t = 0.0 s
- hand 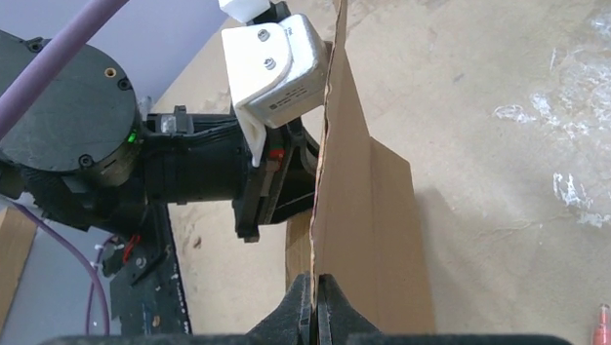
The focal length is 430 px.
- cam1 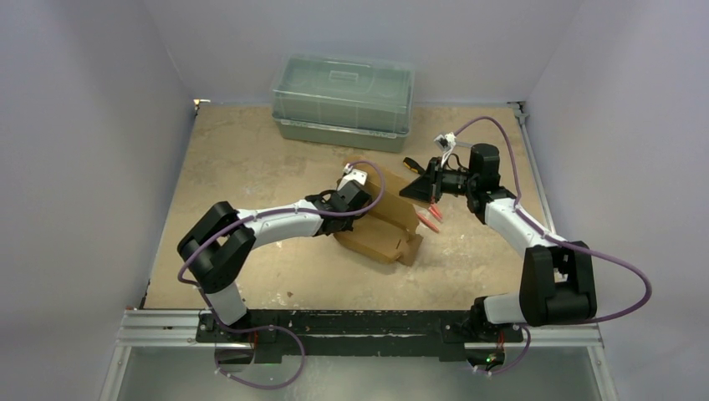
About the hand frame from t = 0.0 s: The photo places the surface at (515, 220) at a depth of 282 millimetres.
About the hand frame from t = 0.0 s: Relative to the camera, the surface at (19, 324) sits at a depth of 754 millimetres.
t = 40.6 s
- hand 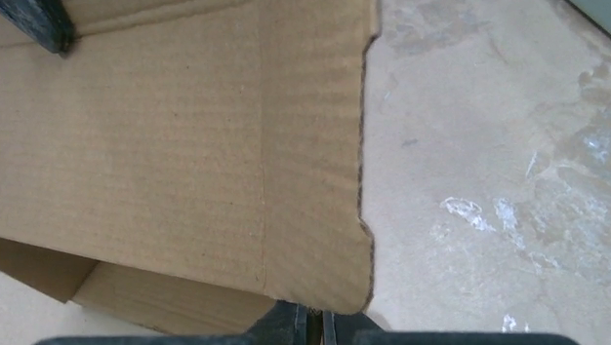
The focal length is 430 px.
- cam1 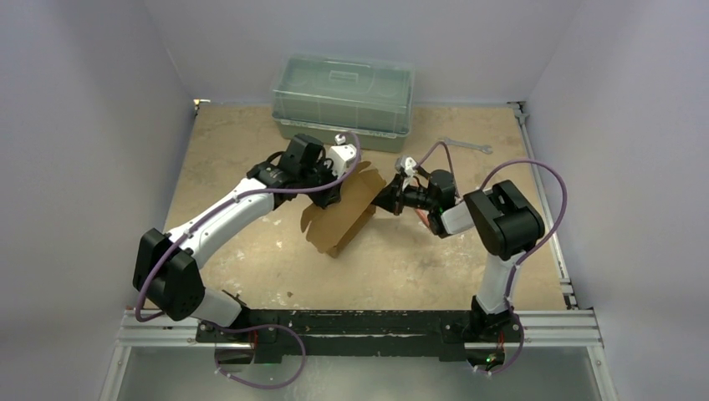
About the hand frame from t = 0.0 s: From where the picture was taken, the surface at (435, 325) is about 285 millimetres away.
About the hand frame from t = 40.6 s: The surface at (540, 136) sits 254 millimetres from the camera.
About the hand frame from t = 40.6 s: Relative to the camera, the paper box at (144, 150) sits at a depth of 128 millimetres.
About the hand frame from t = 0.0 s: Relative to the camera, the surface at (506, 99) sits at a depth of 328 millimetres.
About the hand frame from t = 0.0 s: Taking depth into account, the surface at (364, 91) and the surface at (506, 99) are 148 millimetres apart.
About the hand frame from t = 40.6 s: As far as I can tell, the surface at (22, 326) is 262 millimetres from the camera.
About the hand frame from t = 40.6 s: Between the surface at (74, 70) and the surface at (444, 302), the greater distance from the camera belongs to the surface at (444, 302).
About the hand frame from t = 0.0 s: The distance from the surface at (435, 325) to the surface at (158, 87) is 679 millimetres.
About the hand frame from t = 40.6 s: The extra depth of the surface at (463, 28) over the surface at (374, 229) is 104 millimetres.
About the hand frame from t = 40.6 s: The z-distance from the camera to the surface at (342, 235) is 79 millimetres.
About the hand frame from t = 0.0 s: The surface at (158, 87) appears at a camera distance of 798 millimetres.
